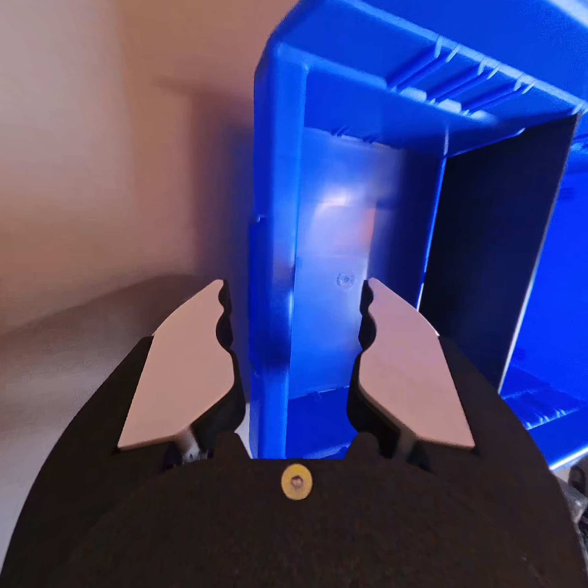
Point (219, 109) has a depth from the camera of 5.5 inches.
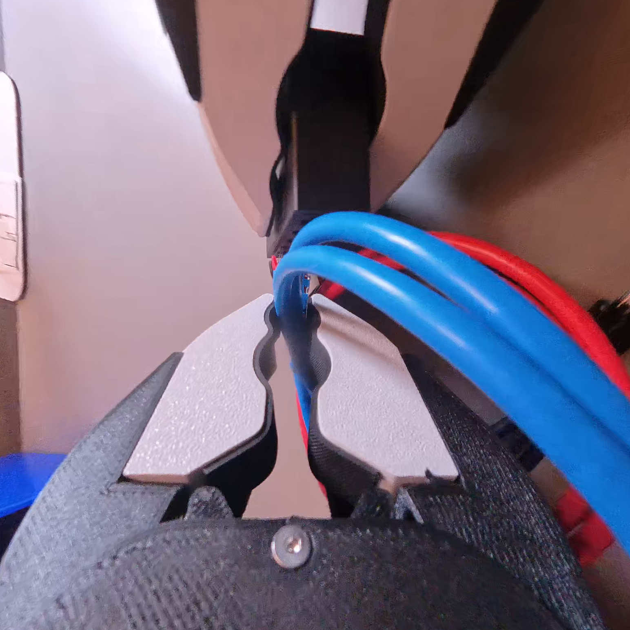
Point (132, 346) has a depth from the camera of 10.3 inches.
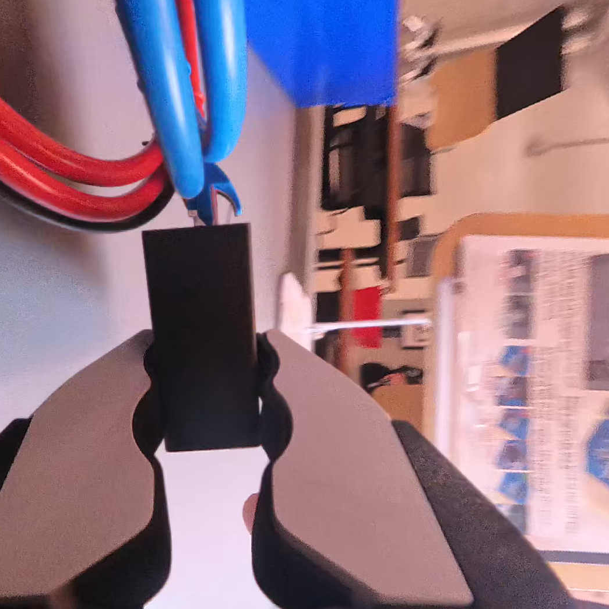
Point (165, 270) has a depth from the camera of 3.9 inches.
